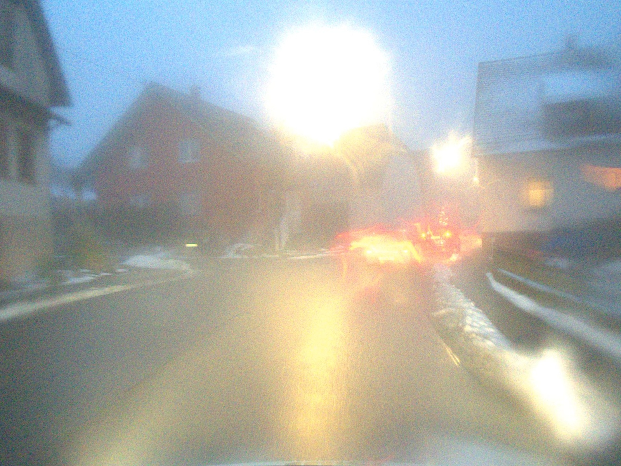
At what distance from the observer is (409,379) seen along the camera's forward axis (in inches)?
261

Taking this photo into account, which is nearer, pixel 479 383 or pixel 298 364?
pixel 479 383

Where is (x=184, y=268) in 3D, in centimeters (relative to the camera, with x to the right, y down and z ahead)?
(-419, 114, 2081)

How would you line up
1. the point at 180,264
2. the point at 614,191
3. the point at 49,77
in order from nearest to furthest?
the point at 49,77 < the point at 180,264 < the point at 614,191

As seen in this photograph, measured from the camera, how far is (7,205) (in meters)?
15.8

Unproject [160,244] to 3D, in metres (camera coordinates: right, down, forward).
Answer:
(-7.24, 0.53, 30.20)

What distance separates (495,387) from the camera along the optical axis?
6.21 m

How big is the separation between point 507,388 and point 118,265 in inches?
628

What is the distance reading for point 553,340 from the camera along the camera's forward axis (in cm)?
837

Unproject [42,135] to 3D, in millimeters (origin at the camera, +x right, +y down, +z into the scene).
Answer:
(-7725, -2681, 17941)

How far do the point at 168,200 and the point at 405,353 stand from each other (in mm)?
30125

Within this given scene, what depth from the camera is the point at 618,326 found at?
7.84 meters

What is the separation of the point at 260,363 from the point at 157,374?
1.24 metres

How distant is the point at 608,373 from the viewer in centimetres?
645

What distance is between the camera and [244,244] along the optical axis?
3032 centimetres

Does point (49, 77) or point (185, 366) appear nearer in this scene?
point (185, 366)

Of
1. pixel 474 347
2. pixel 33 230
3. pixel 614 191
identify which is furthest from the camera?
pixel 614 191

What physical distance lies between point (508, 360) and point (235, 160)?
1155 inches

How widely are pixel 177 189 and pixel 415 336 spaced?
28706 mm

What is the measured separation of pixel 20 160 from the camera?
16550 mm

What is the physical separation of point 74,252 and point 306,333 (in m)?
12.4

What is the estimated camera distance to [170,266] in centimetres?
2143

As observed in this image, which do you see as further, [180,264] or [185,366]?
[180,264]
